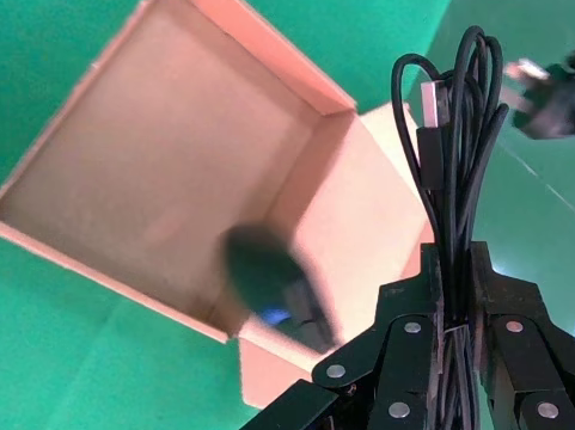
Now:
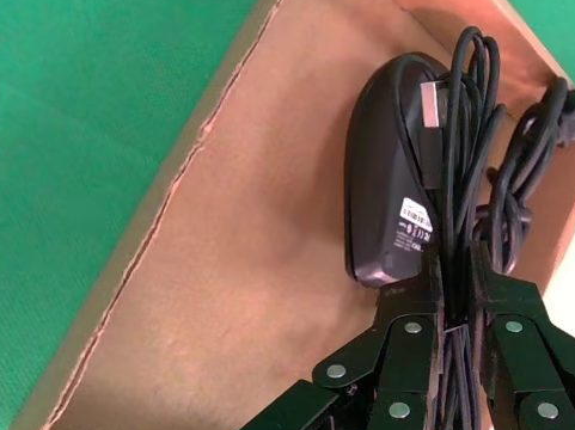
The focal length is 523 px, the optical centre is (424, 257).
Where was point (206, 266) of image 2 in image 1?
[105, 163]
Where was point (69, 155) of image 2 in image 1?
[34, 96]
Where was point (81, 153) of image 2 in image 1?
[41, 96]
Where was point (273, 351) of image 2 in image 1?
[145, 219]
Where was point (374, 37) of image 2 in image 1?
[211, 53]
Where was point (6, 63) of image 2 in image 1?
[7, 50]
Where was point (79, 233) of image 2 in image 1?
[36, 135]
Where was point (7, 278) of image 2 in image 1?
out of view
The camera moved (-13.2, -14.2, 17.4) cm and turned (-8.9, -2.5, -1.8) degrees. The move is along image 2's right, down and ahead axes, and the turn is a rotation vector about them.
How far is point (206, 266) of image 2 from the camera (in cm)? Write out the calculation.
Same point in image 1: (105, 163)
Lens distortion: small
Corrected for the turn = (105, 163) rotated by (8.9, 2.5, 1.8) degrees = (127, 70)
Disparity in y = 70 - 266 = -196 px
Pixels from centre = 70 - 257 = -187 px
Depth = (focal length * move down - pixels from centre * move ahead) / disparity = (523 * (-14.2) - (-187) * 17.4) / (-196) = (-7426.6 - (-3253.8)) / (-196) = -4172.8 / (-196) = 21.3 cm
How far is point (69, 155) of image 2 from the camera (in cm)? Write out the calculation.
Same point in image 1: (34, 96)
Lens distortion: small
Corrected for the turn = (34, 96) rotated by (8.9, 2.5, 1.8) degrees = (52, -4)
Disparity in y = -4 - 155 = -159 px
Pixels from centre = -4 - 257 = -261 px
Depth = (focal length * move down - pixels from centre * move ahead) / disparity = (523 * (-14.2) - (-261) * 17.4) / (-159) = (-7426.6 - (-4541.4)) / (-159) = -2885.2 / (-159) = 18.1 cm
